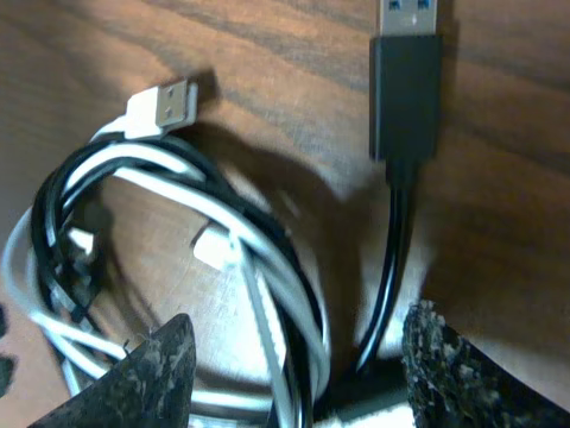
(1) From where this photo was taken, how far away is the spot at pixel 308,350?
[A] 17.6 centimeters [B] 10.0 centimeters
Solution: B
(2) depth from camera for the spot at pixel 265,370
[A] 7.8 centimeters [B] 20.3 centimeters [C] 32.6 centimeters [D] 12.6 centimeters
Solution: D
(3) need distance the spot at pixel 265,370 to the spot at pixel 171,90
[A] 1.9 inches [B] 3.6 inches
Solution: B
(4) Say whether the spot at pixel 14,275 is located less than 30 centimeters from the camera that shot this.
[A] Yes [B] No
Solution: A
